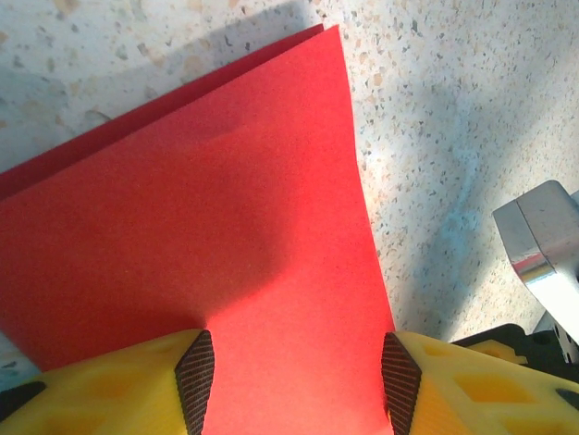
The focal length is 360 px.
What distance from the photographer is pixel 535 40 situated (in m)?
0.199

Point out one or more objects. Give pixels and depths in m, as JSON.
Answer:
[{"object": "counter", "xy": [477, 105], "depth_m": 0.170}]

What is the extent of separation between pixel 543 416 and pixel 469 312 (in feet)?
0.591

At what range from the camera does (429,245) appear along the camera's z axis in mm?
166

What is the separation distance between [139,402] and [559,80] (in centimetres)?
30.0

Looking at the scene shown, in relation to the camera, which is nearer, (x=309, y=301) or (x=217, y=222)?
(x=217, y=222)

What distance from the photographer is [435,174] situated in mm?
156

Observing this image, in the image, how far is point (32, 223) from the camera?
0.065m

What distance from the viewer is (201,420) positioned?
85mm

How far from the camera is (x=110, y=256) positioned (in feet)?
0.246

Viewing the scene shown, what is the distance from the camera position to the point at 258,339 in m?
0.108

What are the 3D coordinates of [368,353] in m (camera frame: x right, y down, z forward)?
(0.033, 0.056, 0.149)

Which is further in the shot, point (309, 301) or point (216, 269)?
point (309, 301)

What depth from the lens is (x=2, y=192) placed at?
62mm

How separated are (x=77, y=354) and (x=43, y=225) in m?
0.029

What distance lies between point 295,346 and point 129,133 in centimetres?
8.3

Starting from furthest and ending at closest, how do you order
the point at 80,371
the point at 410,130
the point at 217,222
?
the point at 410,130
the point at 217,222
the point at 80,371

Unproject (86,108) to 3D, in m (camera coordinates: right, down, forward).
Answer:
(-0.038, -0.020, 0.067)
